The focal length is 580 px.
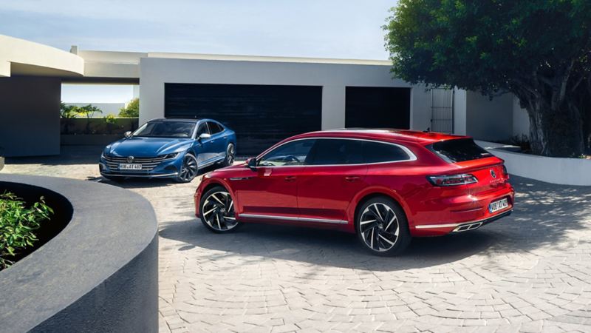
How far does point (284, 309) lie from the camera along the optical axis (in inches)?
194

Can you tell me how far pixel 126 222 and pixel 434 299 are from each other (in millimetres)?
2765

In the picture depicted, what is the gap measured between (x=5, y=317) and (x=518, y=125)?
23.0m

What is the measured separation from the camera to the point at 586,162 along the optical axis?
45.3 feet

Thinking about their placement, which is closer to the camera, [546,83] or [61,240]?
[61,240]

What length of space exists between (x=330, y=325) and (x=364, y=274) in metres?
1.57

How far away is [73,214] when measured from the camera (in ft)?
14.9

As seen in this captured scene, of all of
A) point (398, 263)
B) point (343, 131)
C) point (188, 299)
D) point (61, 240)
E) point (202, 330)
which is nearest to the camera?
point (61, 240)

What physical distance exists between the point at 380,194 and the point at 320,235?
62.3 inches

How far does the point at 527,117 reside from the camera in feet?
72.1

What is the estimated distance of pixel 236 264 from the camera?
6.51 m

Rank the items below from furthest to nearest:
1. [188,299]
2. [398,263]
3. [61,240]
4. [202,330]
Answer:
[398,263], [188,299], [202,330], [61,240]

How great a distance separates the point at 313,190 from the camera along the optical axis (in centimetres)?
738

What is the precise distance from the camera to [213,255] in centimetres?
697

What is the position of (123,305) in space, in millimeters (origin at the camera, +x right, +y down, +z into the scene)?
(-902, 728, 3020)

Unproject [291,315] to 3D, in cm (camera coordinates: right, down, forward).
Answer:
(-3, 123, 477)

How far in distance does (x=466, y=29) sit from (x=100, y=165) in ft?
31.4

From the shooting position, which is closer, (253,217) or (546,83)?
(253,217)

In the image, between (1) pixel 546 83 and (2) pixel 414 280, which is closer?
(2) pixel 414 280

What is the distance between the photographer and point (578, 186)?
45.0 ft

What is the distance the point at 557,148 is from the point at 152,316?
14.6 m

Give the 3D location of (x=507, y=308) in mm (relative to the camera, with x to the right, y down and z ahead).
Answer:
(1793, 1194, 4875)

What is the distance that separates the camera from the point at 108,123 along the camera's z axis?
3253cm
